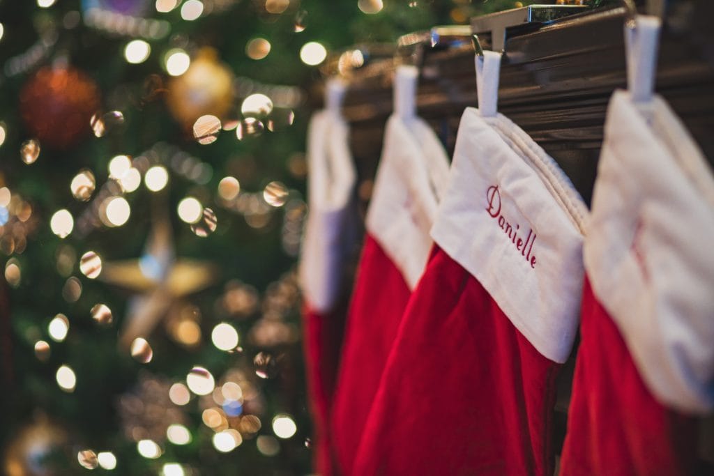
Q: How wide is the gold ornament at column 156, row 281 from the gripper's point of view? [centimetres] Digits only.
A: 13.0
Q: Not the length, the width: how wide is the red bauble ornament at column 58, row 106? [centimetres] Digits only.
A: 7.9
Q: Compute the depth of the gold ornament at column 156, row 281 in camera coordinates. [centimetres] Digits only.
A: 84.8
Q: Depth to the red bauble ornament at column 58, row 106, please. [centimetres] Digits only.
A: 83.6
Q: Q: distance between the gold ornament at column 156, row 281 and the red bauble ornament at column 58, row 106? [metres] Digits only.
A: 0.213
